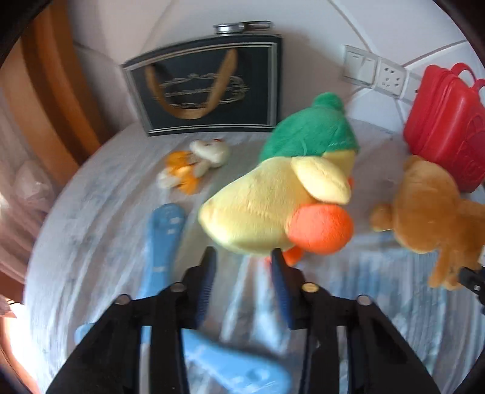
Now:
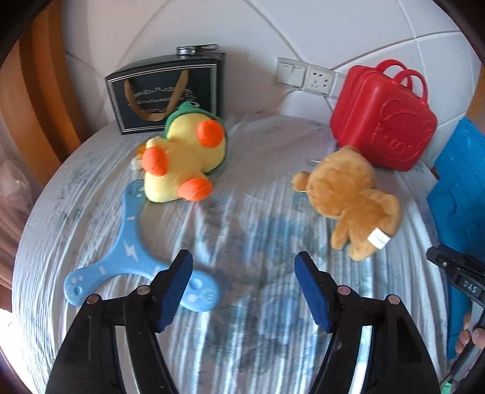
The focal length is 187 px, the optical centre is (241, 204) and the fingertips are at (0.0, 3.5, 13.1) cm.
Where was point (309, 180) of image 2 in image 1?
[394, 214]
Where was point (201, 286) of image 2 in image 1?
[267, 378]
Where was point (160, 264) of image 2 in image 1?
[206, 342]
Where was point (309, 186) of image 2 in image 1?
[398, 221]
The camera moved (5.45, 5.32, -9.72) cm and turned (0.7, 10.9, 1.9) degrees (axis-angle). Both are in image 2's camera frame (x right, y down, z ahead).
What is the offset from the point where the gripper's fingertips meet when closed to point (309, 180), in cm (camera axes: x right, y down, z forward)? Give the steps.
Same point in image 1: (394, 214)
Lens distortion: too large to triangulate
Depth by eye ≈ 28.7 cm
Right of the camera ≈ 11.0 cm
Down from the camera ≈ -3.9 cm
From the fingertips = (right, down, depth) − fingertips = (11.0, -3.9, 28.7) − (0.0, 3.5, 13.1) = (11.0, -7.4, 15.6) cm
Between the fingers? no
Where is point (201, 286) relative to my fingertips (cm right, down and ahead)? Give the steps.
Same point in image 1: (267, 378)
Lens distortion: too large to triangulate
Depth by eye ≈ 21.1 cm
Right of the camera ≈ -4.9 cm
Down from the camera ≈ 10.1 cm
From the fingertips = (right, down, depth) − fingertips = (-4.9, 10.1, 21.1) − (0.0, 3.5, 13.1) = (-4.9, 6.6, 8.0) cm
Between the fingers? no
